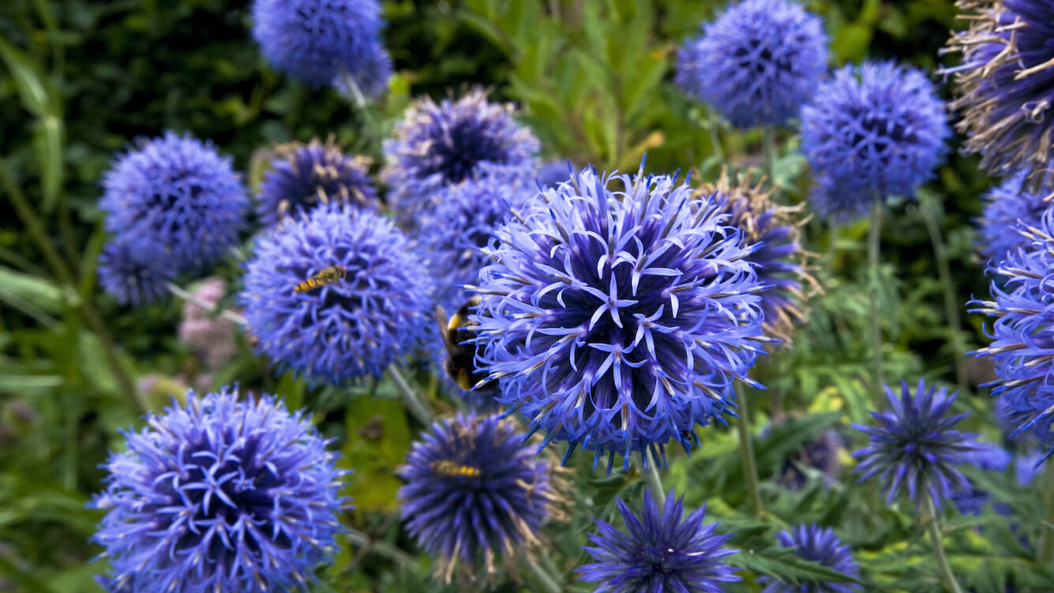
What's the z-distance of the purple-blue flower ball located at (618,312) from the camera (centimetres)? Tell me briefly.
The purple-blue flower ball located at (618,312) sits 16.4cm from the camera.
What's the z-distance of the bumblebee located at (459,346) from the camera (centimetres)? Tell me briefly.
The bumblebee located at (459,346) sits 20.7cm from the camera.
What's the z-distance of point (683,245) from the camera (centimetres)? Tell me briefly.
Point (683,245) sits 16.4cm from the camera.
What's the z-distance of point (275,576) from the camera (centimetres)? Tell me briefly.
Point (275,576) sits 20.2cm from the camera.
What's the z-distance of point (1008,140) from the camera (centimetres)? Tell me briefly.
Point (1008,140) sits 20.0cm from the camera.
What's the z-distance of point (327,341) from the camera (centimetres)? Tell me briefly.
Point (327,341) sits 21.7cm from the camera.
